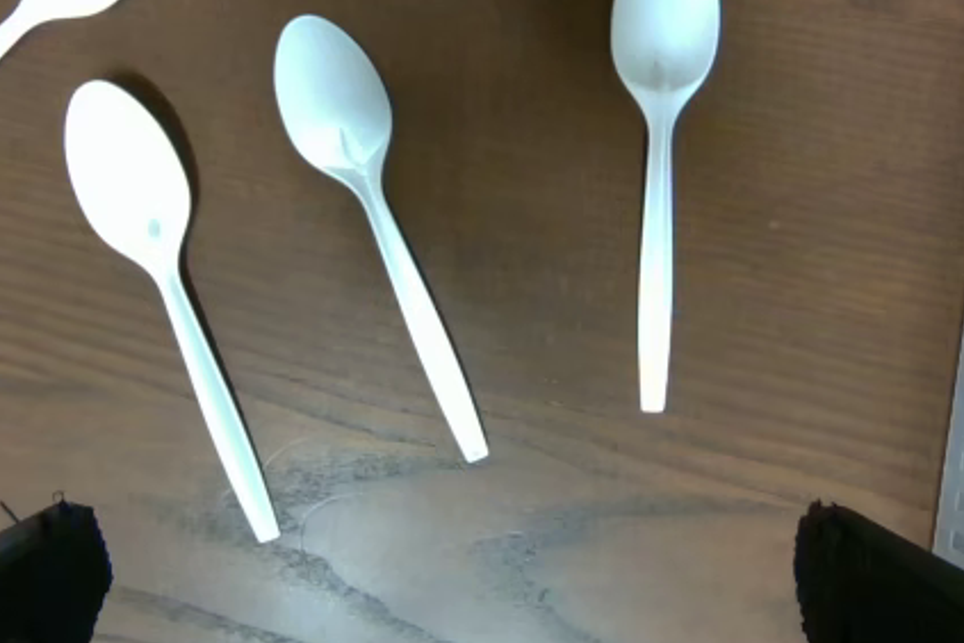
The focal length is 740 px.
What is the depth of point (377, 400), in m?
0.263
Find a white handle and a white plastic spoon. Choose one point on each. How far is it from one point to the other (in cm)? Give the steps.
White handle: at (210, 386), depth ≈ 26.2 cm
White plastic spoon: at (666, 5), depth ≈ 25.3 cm
Difference across the image ≈ 20.6 cm
Depth difference = 26.2 − 25.3 = 0.9 cm
Straight-line distance = √(difference across the image² + depth difference²) = √(20.6² + 0.9²) = 20.6 cm
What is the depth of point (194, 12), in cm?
26.4
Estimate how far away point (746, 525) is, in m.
0.264
